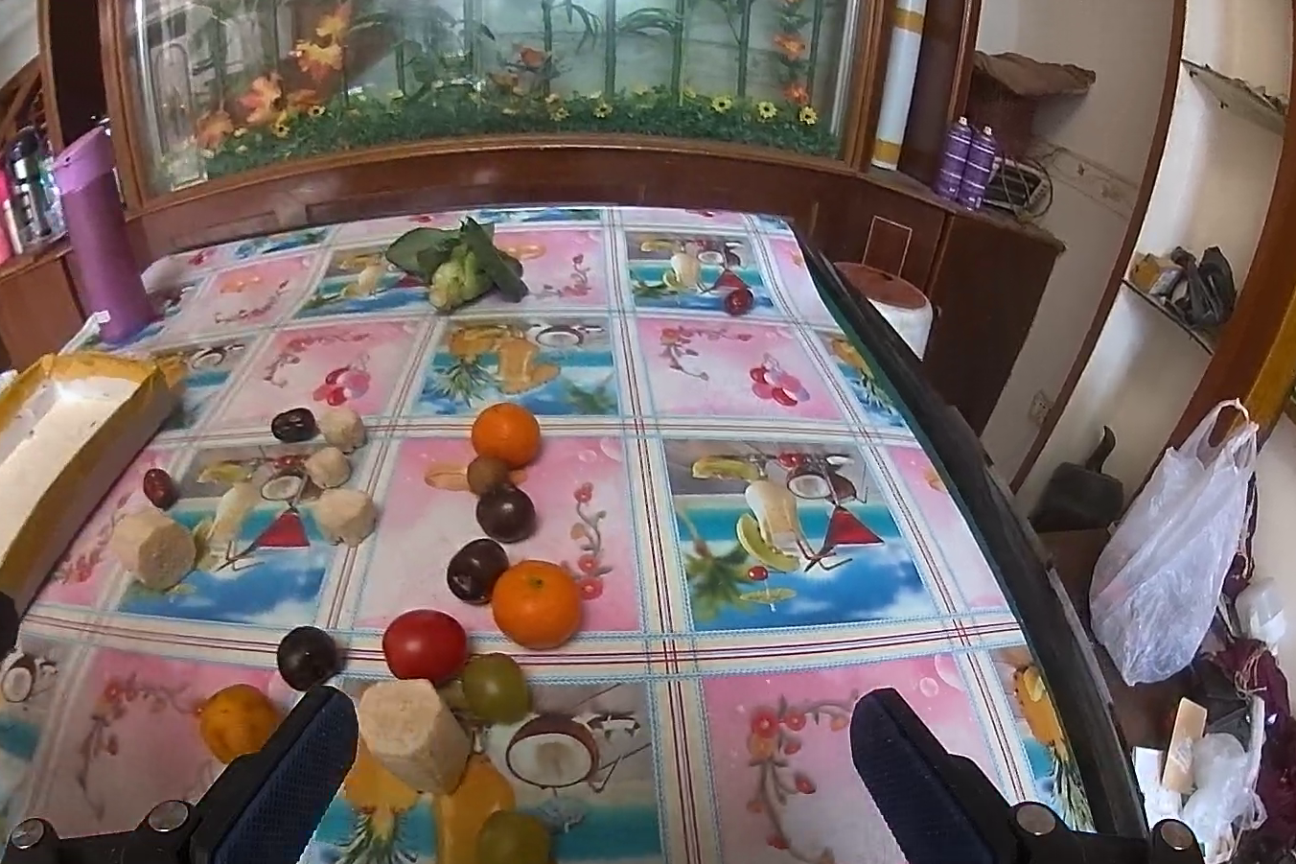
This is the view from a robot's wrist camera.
Question: Pulled directly away from the camera, would the bottle located at (953, 153) lead the way ahead of the small green round fruit located at (496, 686)?
Answer: Yes

Question: Project the centers of the small green round fruit located at (496, 686) and the bottle located at (953, 153) onto the image's horizontal axis. Which end of the resulting interval, right or left, comes from the bottle located at (953, 153)?
Answer: Right

Question: Were the small green round fruit located at (496, 686) and the bottle located at (953, 153) swapped, would the camera then see the small green round fruit located at (496, 686) to the right or left of the bottle located at (953, 153)?
Answer: Right

Question: If the photo were flipped upside down, which of the small green round fruit located at (496, 686) or the bottle located at (953, 153) would end up nearer the top edge?
Answer: The small green round fruit

